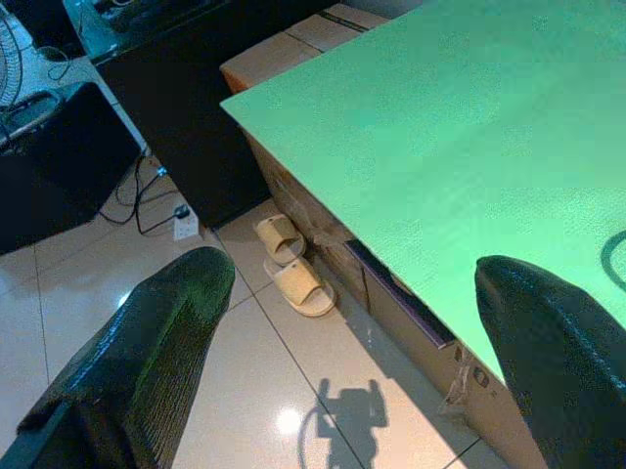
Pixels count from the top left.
Please compare the spot at (296, 60) and the spot at (611, 321) and say which is nearer to the camera.

the spot at (611, 321)

From the camera's point of view, which is nearer: the spot at (584, 66) or the spot at (94, 366)?

the spot at (94, 366)

How far away from the viewer does the spot at (262, 142) sit?

43.9 cm

How far is it from the spot at (584, 299) over to the spot at (94, 366)?

8.5 cm

what depth is the spot at (349, 60) at

52.9 cm

